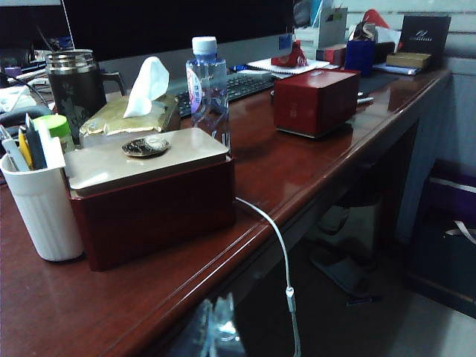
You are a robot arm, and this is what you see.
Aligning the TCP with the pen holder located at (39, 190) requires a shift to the left.
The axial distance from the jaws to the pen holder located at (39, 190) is 0.181 metres.
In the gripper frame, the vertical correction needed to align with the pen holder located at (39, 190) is 0.082 metres down.
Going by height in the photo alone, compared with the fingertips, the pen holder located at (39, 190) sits higher.
